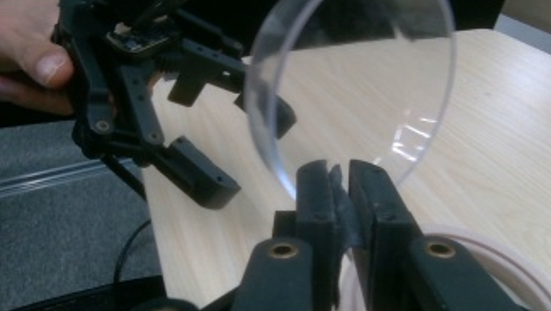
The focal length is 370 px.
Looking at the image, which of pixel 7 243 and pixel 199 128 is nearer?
pixel 199 128

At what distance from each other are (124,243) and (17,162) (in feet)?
1.676

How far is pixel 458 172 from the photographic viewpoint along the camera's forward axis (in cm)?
31.1

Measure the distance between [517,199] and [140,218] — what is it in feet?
3.068

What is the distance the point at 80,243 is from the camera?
95.4 centimetres

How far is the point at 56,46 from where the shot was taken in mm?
192

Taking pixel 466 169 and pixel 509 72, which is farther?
pixel 509 72

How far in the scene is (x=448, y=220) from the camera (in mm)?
268

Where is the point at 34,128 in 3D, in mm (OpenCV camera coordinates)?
(-821, -92, 1330)

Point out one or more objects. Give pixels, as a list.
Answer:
- clear lid (352, 70)

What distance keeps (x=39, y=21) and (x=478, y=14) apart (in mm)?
1382

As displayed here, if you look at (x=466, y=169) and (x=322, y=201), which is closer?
(x=322, y=201)

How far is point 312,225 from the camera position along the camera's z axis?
7.5 cm

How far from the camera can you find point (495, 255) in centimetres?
13.1

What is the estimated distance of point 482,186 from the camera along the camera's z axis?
0.977 ft

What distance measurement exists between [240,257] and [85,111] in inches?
5.02

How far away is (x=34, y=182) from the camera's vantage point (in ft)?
3.671

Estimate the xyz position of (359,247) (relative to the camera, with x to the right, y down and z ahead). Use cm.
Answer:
(1.8, 2.0, 7.8)
